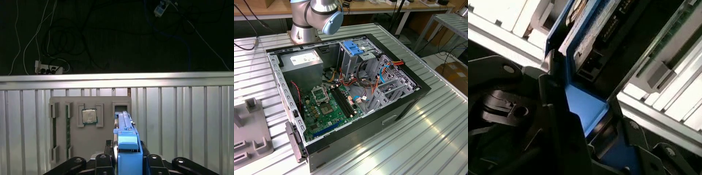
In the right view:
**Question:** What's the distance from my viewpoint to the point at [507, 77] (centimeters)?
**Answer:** 10.3 centimetres

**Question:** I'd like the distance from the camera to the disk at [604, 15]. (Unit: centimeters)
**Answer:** 13.2 centimetres

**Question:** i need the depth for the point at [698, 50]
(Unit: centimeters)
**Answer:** 39.1 centimetres

